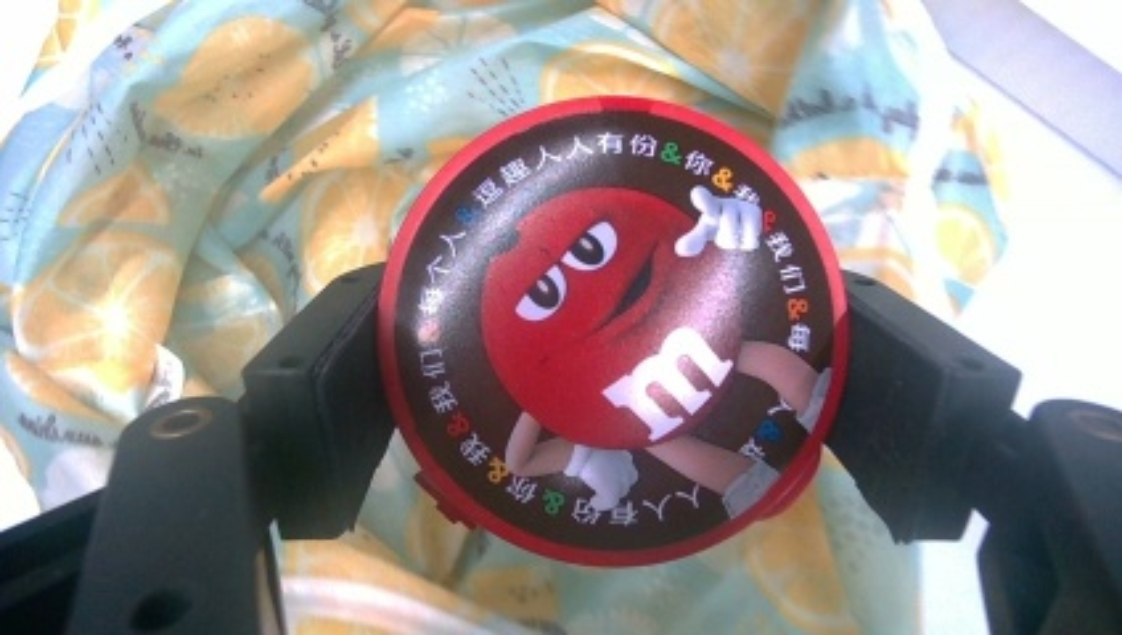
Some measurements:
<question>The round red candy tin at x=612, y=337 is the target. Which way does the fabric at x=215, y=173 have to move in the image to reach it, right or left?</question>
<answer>right</answer>
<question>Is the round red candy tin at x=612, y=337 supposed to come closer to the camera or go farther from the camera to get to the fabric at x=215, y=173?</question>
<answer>farther</answer>
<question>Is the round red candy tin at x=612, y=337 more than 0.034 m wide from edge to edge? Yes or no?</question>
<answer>yes</answer>
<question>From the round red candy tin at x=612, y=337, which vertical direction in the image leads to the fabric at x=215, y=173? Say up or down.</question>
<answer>up</answer>
